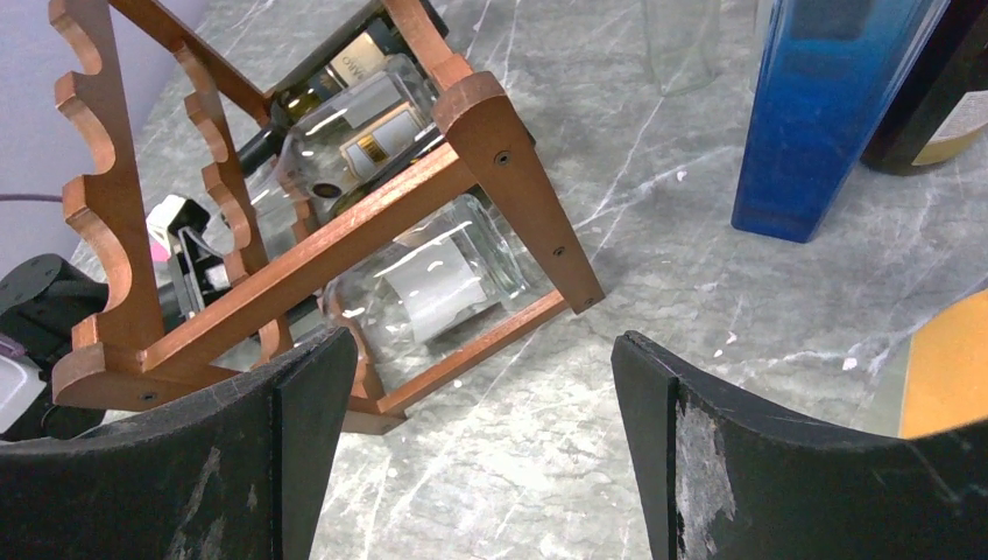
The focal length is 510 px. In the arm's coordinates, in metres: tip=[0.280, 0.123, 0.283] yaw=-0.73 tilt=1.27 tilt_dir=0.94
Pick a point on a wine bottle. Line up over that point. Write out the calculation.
Wine bottle: at (934, 121)
Going straight down, the gripper lands at: (608, 427)
Gap right in the image ≈ 0.230 m
Gap up in the image ≈ 0.174 m
Image right, in the arm's axes = (cos(yaw), sin(yaw)) = (cos(-0.73), sin(-0.73)) = (0.745, -0.667)
Image up, in the arm's axes = (-sin(yaw), cos(yaw)) = (0.667, 0.745)
Move = gap right × image right + gap up × image up = 0.230 × (0.745, -0.667) + 0.174 × (0.667, 0.745) = (0.287, -0.024) m
Target = tip + move = (0.280, 0.123) + (0.287, -0.024) = (0.567, 0.099) m
Length of the move = √(0.287² + (-0.024)²) = 0.288 m
Already lined up (within 0.02 m)? 0.288 ≥ 0.02, so no
